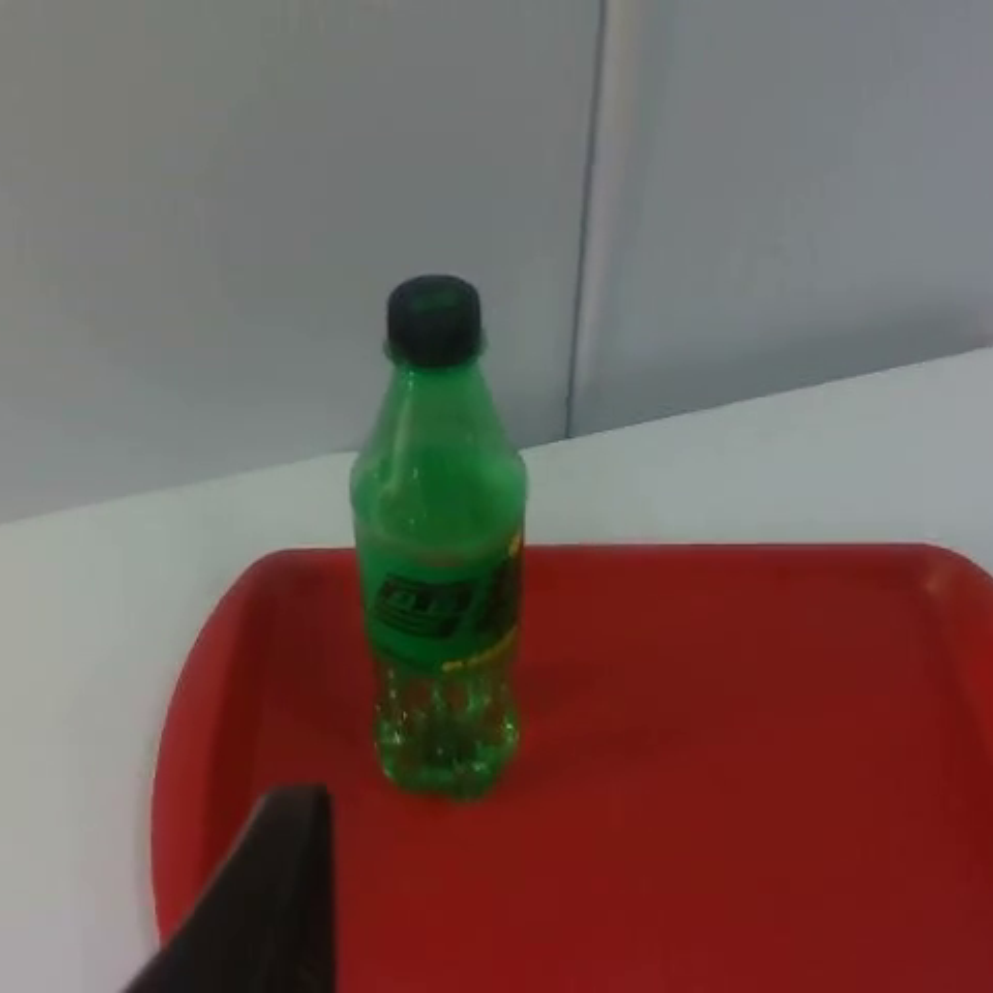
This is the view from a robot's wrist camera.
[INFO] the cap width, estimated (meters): 0.028
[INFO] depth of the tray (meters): 0.527
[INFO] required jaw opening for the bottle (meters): 0.056
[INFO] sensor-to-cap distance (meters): 0.374
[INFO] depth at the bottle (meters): 0.411
